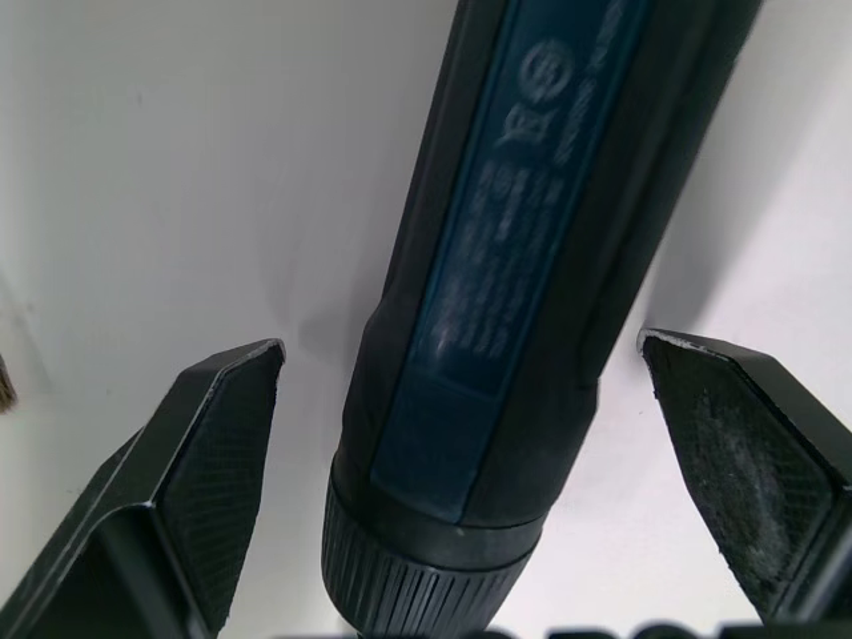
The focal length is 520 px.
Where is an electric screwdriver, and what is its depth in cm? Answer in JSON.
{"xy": [573, 107], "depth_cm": 6.1}
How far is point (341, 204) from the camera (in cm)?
10.8
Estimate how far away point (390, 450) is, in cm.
7.9
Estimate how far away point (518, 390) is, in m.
0.071
